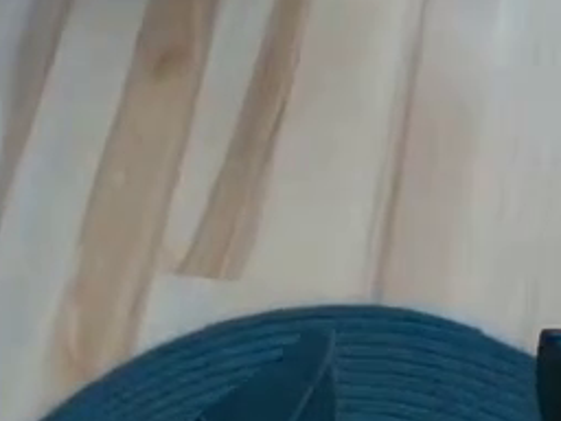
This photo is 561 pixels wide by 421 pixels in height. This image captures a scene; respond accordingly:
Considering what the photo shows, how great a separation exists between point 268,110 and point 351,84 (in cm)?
3.9

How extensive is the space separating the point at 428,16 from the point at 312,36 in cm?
5.3

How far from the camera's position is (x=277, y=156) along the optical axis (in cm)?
31.2

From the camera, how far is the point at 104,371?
304 mm

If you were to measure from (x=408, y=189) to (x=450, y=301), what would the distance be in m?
0.049

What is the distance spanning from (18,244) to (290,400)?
0.954ft

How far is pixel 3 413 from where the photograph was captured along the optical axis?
1.031 ft

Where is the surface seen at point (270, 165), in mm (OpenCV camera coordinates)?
(-3, -19, 311)

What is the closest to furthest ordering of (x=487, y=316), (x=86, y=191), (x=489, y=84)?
(x=487, y=316) < (x=489, y=84) < (x=86, y=191)

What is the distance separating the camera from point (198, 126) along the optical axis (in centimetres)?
33.3

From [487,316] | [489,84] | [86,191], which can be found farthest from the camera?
[86,191]

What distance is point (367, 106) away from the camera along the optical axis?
305 mm

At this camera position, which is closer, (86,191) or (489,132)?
(489,132)

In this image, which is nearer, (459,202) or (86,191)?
(459,202)

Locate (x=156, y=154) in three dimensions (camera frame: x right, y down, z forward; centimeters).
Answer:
(-5.4, -2.5, 33.5)

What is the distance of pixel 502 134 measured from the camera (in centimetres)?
27.8

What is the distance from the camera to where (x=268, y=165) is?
312 mm

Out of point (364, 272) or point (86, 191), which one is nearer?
point (364, 272)

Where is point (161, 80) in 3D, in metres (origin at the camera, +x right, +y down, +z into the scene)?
(-0.054, -0.061, 0.350)

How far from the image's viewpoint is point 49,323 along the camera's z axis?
323mm

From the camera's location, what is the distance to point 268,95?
1.067 feet

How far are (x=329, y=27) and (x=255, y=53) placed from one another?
36 millimetres

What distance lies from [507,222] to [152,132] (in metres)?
0.167
